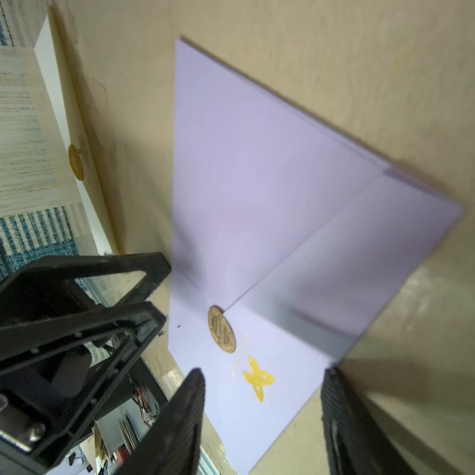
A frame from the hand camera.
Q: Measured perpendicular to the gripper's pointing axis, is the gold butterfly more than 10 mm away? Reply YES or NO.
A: YES
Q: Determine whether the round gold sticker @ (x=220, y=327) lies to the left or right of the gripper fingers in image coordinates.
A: left
